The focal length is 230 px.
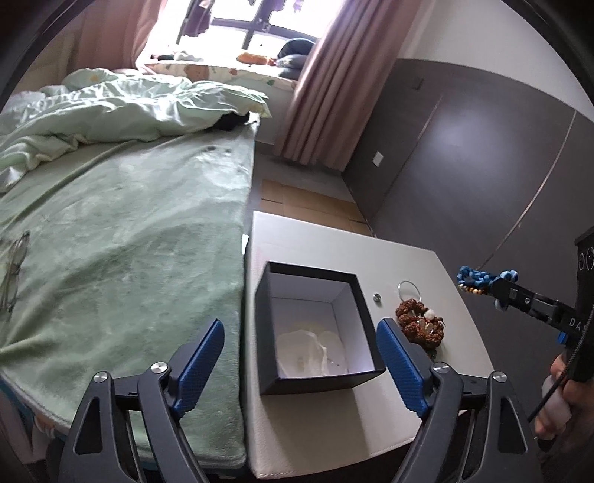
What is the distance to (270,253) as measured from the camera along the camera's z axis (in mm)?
315

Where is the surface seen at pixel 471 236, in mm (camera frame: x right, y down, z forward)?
(668, -83, 699)

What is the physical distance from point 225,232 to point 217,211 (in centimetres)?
4.7

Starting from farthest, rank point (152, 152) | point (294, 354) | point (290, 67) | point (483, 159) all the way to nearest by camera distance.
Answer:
1. point (290, 67)
2. point (483, 159)
3. point (152, 152)
4. point (294, 354)

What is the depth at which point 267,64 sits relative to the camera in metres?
1.586

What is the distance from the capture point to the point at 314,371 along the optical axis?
20.1cm

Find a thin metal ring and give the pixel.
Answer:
(408, 290)

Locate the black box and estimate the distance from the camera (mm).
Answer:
(316, 383), 164 mm

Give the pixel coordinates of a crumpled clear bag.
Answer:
(312, 353)

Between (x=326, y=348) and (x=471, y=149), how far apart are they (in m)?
1.011

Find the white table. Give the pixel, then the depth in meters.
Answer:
(319,420), 0.178 meters

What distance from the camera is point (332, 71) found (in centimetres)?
114.8

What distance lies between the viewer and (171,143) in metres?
0.459

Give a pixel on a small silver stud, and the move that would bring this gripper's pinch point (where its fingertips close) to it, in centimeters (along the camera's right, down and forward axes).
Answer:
(377, 296), offset (11.9, 2.3, 19.8)

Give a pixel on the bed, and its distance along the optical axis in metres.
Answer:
(123, 238), 0.233 metres

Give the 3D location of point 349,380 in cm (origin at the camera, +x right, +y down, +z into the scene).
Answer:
(4.4, 10.7, 17.8)

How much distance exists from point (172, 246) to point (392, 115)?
1566 millimetres

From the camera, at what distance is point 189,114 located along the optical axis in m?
0.508

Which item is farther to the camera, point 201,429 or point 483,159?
point 483,159

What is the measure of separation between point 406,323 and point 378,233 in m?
1.094

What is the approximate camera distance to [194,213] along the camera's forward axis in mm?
314

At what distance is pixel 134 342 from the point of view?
0.166 m

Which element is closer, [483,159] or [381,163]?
[483,159]
